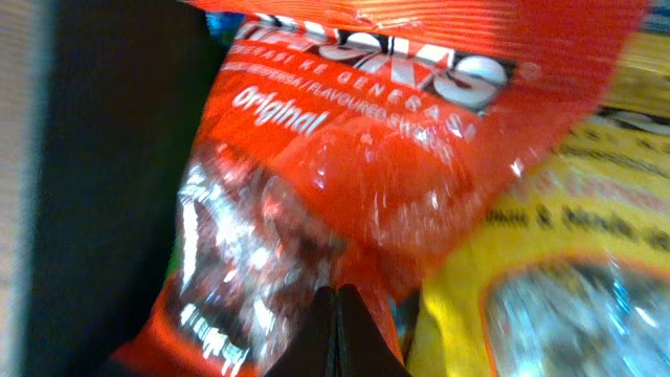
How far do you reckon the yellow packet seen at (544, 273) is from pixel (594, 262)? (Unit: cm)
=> 1.0 centimeters
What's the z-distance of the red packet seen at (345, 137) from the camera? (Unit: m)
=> 0.088 meters
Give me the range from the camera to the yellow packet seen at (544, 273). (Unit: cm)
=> 8.1 centimeters
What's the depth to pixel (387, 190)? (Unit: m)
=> 0.086 meters
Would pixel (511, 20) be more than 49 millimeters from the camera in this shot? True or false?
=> true
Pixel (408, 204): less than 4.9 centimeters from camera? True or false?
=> false
